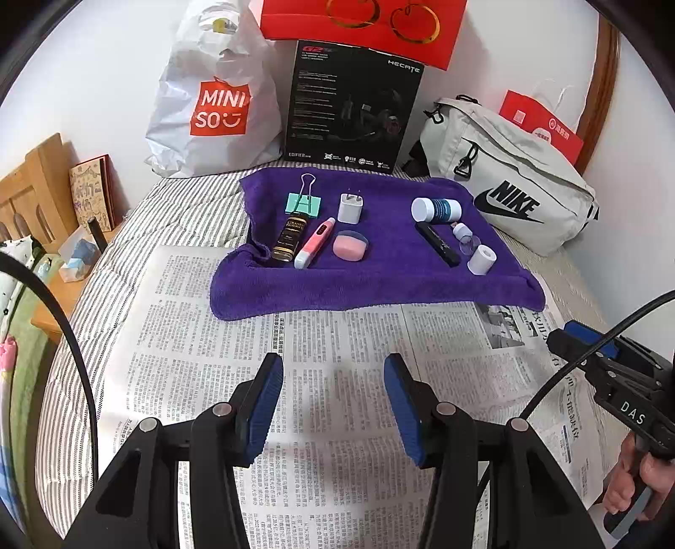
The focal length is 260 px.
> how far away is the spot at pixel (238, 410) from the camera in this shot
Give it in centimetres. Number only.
7.6
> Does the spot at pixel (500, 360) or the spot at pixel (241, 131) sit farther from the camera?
spot at pixel (241, 131)
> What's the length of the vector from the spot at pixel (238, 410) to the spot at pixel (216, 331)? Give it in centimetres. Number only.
14.5
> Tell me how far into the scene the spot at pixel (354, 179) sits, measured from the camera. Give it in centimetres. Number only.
35.1
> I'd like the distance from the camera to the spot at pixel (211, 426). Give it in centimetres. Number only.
6.6
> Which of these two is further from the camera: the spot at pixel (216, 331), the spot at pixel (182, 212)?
spot at pixel (182, 212)
